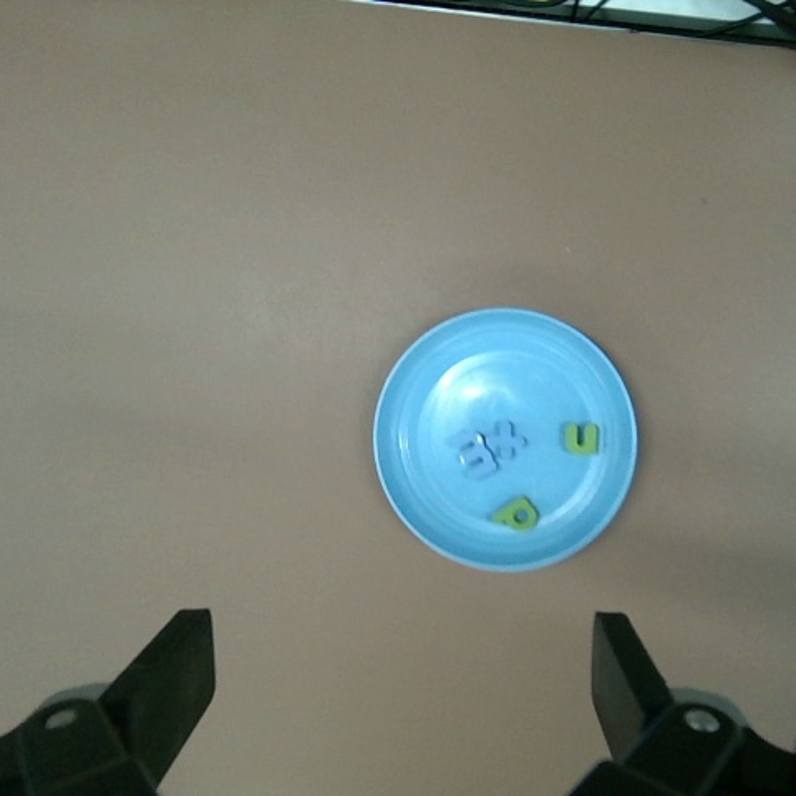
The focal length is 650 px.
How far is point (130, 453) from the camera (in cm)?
56.2
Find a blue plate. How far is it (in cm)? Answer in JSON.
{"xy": [438, 398], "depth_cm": 51.3}
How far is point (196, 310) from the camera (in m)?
0.548
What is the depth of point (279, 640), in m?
0.548
